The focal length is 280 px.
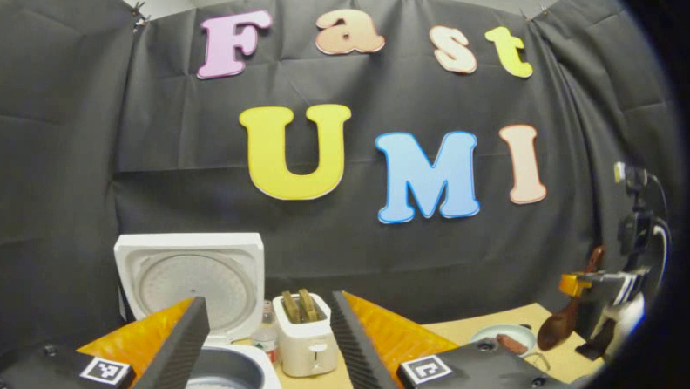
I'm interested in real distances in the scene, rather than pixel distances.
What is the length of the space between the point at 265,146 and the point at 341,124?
0.27 meters

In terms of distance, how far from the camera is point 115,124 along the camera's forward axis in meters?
0.78

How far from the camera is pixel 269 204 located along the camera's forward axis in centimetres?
87.8

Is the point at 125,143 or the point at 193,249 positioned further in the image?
the point at 125,143

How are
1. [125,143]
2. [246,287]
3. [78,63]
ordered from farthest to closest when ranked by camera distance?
[125,143]
[78,63]
[246,287]

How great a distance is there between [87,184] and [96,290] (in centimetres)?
45.1

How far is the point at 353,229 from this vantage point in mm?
904

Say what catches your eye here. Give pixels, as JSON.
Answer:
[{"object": "wooden spoon", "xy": [559, 322]}, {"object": "small dish", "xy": [507, 338]}]

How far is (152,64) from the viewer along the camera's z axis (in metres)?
0.83

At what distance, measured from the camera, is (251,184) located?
873mm

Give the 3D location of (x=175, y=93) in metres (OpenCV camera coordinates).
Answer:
(-0.623, -0.439, 0.842)

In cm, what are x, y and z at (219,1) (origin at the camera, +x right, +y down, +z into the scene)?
(-109.1, -221.1, 193.0)

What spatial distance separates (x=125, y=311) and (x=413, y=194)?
1233mm

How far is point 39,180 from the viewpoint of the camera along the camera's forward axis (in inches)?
17.17

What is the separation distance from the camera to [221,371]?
0.45m

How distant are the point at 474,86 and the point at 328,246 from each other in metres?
0.86

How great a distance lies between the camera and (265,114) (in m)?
0.87

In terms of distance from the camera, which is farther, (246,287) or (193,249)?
(246,287)
